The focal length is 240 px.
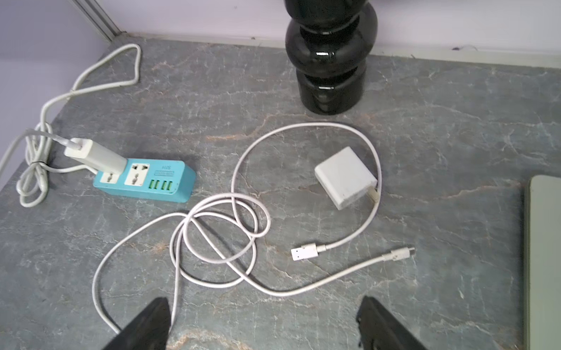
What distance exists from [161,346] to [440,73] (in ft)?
1.304

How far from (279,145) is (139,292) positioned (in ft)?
0.849

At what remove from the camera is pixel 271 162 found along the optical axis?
32.8cm

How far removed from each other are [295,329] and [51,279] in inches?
14.37

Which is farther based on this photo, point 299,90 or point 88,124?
point 88,124

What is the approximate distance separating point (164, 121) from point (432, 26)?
1.394 ft

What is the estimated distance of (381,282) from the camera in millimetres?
248

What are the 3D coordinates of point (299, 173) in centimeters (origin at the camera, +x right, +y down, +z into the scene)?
(2.3, -0.1, 31.3)

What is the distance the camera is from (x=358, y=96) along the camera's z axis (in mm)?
329

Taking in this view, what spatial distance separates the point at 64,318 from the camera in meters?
0.295

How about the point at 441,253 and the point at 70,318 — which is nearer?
the point at 441,253

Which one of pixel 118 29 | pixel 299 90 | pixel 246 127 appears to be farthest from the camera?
pixel 118 29

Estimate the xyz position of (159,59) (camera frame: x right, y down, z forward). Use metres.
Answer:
(-0.252, -0.223, 0.476)

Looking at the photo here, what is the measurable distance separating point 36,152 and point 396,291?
63.2 cm

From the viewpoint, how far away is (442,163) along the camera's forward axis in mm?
284

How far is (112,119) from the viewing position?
0.435 m

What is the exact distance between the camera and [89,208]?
1.185 feet

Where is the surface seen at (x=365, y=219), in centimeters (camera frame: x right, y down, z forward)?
(9.4, 4.7, 27.5)

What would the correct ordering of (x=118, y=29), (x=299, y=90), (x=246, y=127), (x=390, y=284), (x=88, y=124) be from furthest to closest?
(x=118, y=29) > (x=88, y=124) > (x=246, y=127) > (x=299, y=90) > (x=390, y=284)

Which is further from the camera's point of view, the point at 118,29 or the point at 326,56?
the point at 118,29

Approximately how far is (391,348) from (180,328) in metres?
0.267

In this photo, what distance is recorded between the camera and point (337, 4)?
222 millimetres

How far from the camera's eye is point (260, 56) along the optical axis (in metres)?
0.416
